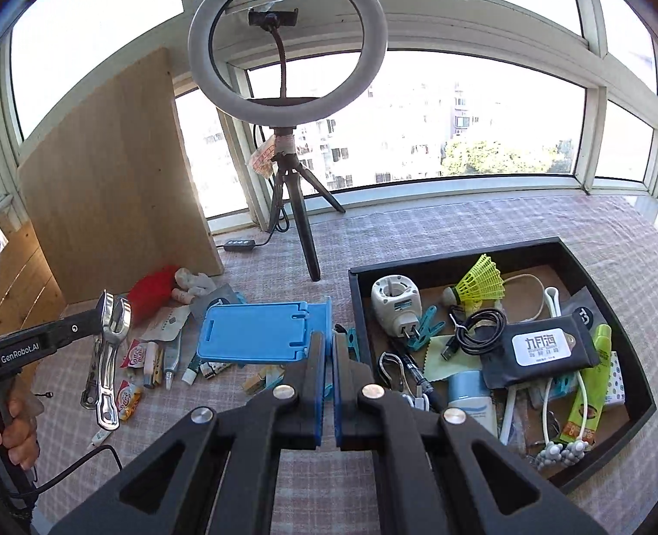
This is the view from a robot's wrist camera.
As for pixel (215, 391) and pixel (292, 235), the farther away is pixel (292, 235).
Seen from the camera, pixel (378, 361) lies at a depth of 10.1 in.
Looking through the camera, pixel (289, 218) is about 21.2 in away.
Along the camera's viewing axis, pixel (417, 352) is 11.0 in out.
